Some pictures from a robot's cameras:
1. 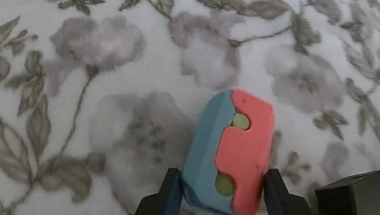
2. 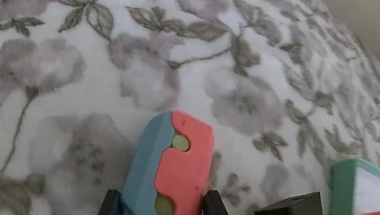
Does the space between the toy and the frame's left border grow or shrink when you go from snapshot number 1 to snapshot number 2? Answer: shrink
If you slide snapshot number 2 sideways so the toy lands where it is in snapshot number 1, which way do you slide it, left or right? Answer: right
